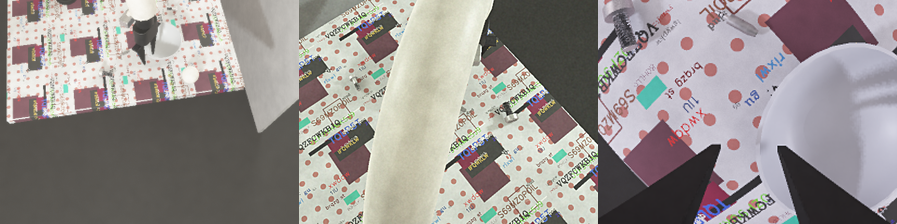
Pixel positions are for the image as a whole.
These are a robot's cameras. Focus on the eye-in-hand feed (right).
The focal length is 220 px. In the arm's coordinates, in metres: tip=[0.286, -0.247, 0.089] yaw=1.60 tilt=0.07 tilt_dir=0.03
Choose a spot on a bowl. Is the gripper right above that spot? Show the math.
Bowl: at (845, 123)
Going straight down, the gripper lands at: (749, 131)
Error right in the picture ~ 0.090 m
Error up in the picture ~ 0.009 m
Picture right, in the arm's axes = (cos(yaw), sin(yaw)) = (cos(1.60), sin(1.60)) = (-0.029, 1.000)
Picture up, in the arm's axes = (-sin(yaw), cos(yaw)) = (-1.000, -0.029)
Move = error right * picture right + error up * picture up = 0.090 * (-0.029, 1.000) + 0.009 * (-1.000, -0.029) = (-0.012, 0.090) m
Goal = tip + move = (0.286, -0.247) + (-0.012, 0.090) = (0.274, -0.157) m
Length of the move = sqrt((-0.012)**2 + 0.090**2) = 0.091 m
Lined up (within 0.02 m)? 0.091 >= 0.02, so no
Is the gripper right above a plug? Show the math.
Plug: at (738, 24)
Going straight down, the gripper lands at: (749, 131)
Error right in the picture ~ -0.011 m
Error up in the picture ~ 0.094 m
Picture right, in the arm's axes = (cos(yaw), sin(yaw)) = (cos(1.60), sin(1.60)) = (-0.029, 1.000)
Picture up, in the arm's axes = (-sin(yaw), cos(yaw)) = (-1.000, -0.029)
Move = error right * picture right + error up * picture up = -0.011 * (-0.029, 1.000) + 0.094 * (-1.000, -0.029) = (-0.094, -0.014) m
Goal = tip + move = (0.286, -0.247) + (-0.094, -0.014) = (0.192, -0.261) m
Length of the move = sqrt((-0.094)**2 + (-0.014)**2) = 0.095 m
Lined up (within 0.02 m)? 0.095 >= 0.02, so no
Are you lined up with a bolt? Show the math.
Bolt: at (621, 21)
Going straight down, the gripper lands at: (749, 131)
Error right in the picture ~ -0.115 m
Error up in the picture ~ 0.098 m
Picture right, in the arm's axes = (cos(yaw), sin(yaw)) = (cos(1.60), sin(1.60)) = (-0.029, 1.000)
Picture up, in the arm's axes = (-sin(yaw), cos(yaw)) = (-1.000, -0.029)
Move = error right * picture right + error up * picture up = -0.115 * (-0.029, 1.000) + 0.098 * (-1.000, -0.029) = (-0.095, -0.118) m
Goal = tip + move = (0.286, -0.247) + (-0.095, -0.118) = (0.191, -0.365) m
Length of the move = sqrt((-0.095)**2 + (-0.118)**2) = 0.151 m
Lined up (within 0.02 m)? 0.151 >= 0.02, so no
